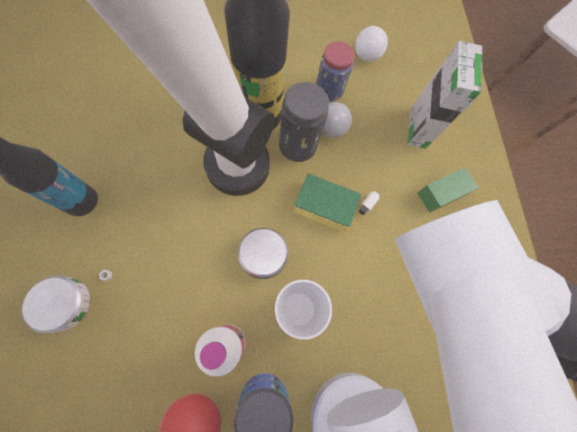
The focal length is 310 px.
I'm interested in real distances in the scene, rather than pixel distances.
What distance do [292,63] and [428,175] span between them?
376 mm

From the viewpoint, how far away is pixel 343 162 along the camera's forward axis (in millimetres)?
625

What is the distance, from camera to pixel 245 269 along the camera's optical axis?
517 millimetres

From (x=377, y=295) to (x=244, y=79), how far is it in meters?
0.423

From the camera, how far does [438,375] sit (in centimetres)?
52.1

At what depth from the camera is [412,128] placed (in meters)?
0.637

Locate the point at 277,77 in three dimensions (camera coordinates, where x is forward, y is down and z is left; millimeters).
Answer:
(498, -219, 18)

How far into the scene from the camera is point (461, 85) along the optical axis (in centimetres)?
48.0

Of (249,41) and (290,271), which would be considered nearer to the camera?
(249,41)

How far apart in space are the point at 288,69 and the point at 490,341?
24.89 inches

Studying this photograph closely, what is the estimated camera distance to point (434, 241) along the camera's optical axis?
269 mm

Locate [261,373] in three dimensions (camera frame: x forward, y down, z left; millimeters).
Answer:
(497, 250, 43)

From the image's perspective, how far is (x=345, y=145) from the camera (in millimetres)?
636

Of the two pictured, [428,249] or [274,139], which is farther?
[274,139]

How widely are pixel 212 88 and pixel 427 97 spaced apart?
0.449 m

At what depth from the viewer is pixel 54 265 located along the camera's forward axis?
52.9 centimetres

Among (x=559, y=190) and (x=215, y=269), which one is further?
(x=559, y=190)
